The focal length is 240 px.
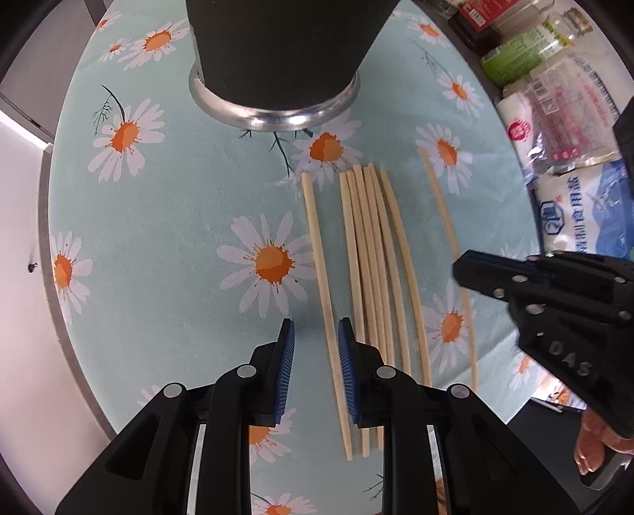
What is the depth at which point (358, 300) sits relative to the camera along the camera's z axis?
13.7 centimetres

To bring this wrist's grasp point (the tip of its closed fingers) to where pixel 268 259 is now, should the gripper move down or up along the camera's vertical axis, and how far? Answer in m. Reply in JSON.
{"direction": "up", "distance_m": 0.038}

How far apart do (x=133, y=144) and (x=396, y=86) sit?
0.197m

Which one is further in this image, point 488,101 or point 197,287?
point 488,101

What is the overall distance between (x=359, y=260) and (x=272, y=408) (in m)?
0.095

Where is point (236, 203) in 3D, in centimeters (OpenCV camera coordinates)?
(-4.4, -3.4, 12.5)

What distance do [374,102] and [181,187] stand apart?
14.2 cm

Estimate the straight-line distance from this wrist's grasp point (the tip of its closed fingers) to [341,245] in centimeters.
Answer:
4.8

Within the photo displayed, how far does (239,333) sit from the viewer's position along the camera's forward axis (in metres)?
0.124

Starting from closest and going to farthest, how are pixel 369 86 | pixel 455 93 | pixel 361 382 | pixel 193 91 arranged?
pixel 361 382, pixel 193 91, pixel 369 86, pixel 455 93

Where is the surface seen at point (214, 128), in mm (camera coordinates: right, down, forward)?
(-62, -82, 121)

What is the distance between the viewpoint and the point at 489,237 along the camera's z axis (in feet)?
0.554

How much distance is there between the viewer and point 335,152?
0.453ft

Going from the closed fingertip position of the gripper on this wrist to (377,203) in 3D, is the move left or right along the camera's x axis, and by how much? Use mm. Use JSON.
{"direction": "right", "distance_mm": 35}

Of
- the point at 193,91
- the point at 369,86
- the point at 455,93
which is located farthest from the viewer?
the point at 455,93

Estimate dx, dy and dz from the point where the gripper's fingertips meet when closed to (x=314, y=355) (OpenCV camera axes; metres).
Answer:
(-0.002, 0.017, 0.003)

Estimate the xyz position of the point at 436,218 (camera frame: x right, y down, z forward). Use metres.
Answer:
(0.082, -0.033, 0.155)

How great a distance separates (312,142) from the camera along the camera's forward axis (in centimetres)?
13.5

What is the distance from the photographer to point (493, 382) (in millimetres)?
174

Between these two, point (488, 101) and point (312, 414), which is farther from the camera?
point (488, 101)

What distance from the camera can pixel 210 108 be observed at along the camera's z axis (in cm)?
11.7

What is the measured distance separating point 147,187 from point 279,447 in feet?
0.598

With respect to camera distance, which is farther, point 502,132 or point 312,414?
point 502,132

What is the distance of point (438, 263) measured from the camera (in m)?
0.154

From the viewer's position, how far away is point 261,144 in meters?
0.128

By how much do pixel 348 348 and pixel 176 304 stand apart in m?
0.093
